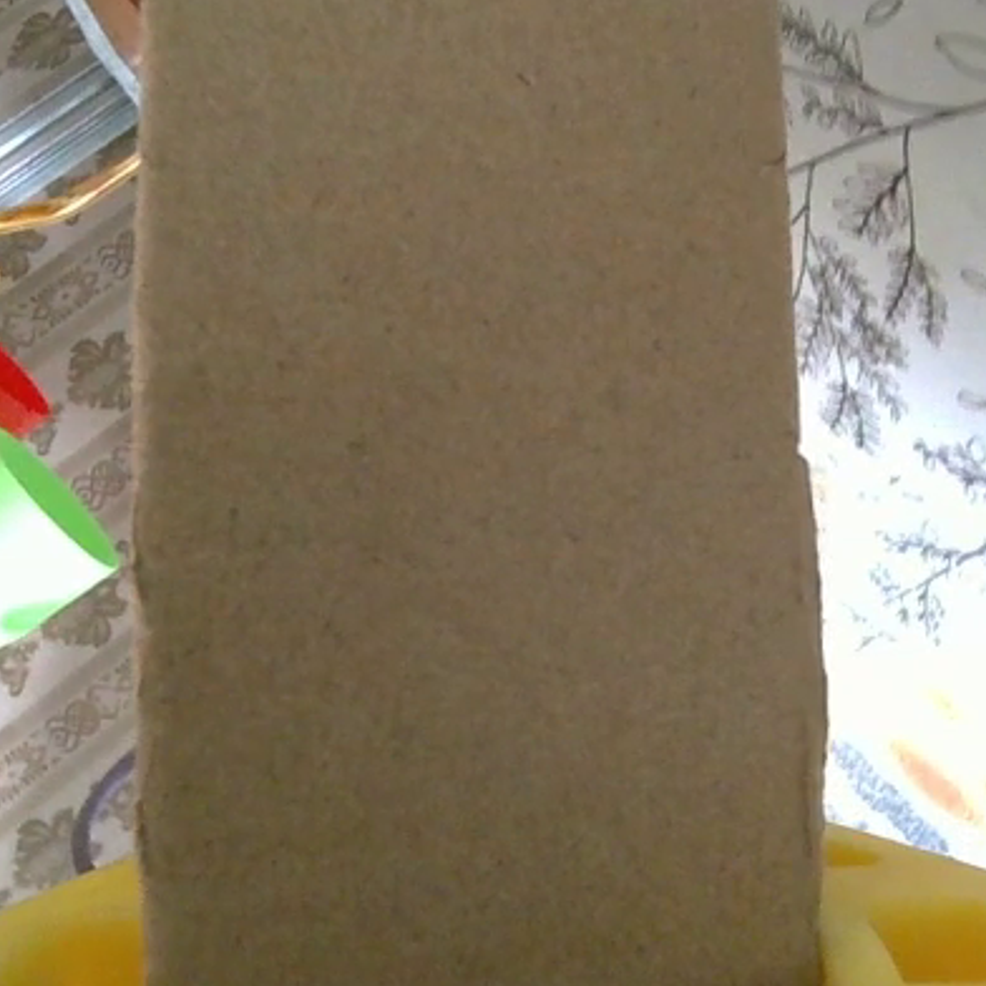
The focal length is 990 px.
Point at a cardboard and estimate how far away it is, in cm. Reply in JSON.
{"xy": [474, 454], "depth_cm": 6.1}
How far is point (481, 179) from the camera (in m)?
0.06
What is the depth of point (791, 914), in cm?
6.2
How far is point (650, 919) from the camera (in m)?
0.06
